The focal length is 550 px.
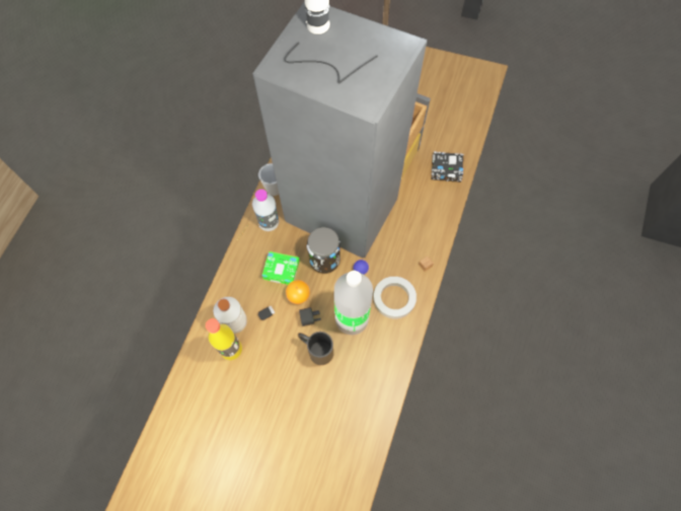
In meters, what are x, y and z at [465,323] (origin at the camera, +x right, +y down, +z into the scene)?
(0.522, 0.287, 2.368)

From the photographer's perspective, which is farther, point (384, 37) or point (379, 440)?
point (379, 440)

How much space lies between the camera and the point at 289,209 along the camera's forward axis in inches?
59.19

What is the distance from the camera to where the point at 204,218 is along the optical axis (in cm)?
257.0

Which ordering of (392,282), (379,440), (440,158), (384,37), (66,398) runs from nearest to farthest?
(384,37)
(379,440)
(392,282)
(440,158)
(66,398)

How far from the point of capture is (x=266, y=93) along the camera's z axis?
41.89 inches

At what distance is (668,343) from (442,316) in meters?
0.891

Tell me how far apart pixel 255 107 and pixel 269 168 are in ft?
4.410

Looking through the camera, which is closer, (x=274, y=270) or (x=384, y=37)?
(x=384, y=37)

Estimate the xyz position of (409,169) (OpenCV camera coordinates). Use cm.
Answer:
(20.4, -25.4, 166.3)

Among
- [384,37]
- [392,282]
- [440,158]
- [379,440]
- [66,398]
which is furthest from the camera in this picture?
[66,398]

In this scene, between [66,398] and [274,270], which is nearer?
[274,270]

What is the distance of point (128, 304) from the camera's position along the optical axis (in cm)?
240.4

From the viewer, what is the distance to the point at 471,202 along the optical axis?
102.08 inches

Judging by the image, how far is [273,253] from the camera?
1.526 metres

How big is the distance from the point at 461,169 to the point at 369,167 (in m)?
0.589

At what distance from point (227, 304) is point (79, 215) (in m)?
1.606

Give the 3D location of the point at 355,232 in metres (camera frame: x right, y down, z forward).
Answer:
(0.037, -0.058, 1.426)

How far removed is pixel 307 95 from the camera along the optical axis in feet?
3.316

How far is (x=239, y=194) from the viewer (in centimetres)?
261.9

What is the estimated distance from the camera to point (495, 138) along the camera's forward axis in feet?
8.947

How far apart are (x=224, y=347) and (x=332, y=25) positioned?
29.79 inches

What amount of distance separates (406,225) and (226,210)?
1238 mm
